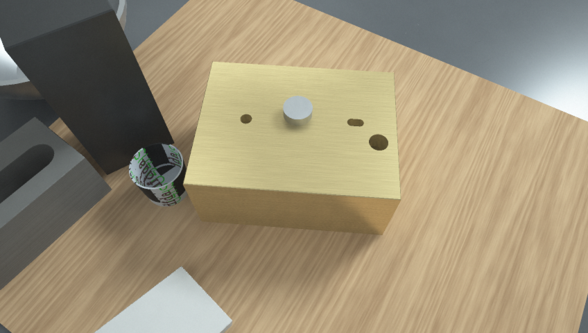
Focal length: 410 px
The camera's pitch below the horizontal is 60°.
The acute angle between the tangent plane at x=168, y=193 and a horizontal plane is 86°.
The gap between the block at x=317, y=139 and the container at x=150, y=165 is 0.5 inches.
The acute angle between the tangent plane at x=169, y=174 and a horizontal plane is 0°.
